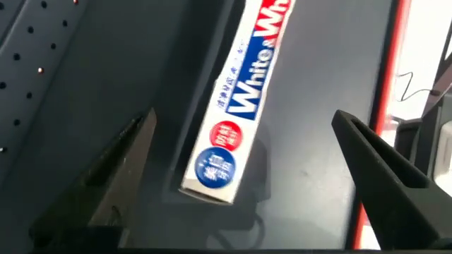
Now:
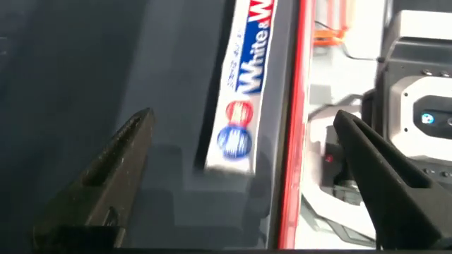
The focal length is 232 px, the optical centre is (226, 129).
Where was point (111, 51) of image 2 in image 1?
[106, 41]
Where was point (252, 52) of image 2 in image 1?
[251, 71]
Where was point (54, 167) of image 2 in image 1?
[28, 158]
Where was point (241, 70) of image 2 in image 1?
[236, 89]
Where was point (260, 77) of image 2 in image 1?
[256, 100]
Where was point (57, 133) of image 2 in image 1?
[36, 122]
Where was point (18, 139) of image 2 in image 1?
out of view
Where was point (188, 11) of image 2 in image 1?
[194, 10]
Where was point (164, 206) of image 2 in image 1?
[136, 217]
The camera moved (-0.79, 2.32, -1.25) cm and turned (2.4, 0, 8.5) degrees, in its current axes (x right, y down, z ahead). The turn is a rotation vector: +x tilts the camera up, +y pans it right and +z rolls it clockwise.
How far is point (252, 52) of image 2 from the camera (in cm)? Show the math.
Match in image 1: (251, 71)
Lens distortion: small
With the camera's turn undone = (251, 71) rotated by (-2.4, 0, -8.5) degrees = (243, 78)
Parallax in y = 78 - 52 = 26 px
Pixels from centre = 78 - 129 = -51 px
Depth = (focal length * move down - pixels from centre * move ahead) / parallax = (232 * 2.32 - (-51) * (-1.25)) / 26 = (538.24 - 63.75) / 26 = 474.49 / 26 = 18.2 cm
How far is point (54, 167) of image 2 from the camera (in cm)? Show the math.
Match in image 1: (28, 158)
Lens distortion: small
With the camera's turn undone = (28, 158) rotated by (-2.4, 0, -8.5) degrees = (33, 197)
Parallax in y = 197 - 167 = 30 px
Pixels from centre = 197 - 129 = 68 px
Depth = (focal length * move down - pixels from centre * move ahead) / parallax = (232 * 2.32 - 68 * (-1.25)) / 30 = (538.24 - (-85)) / 30 = 623.24 / 30 = 20.8 cm
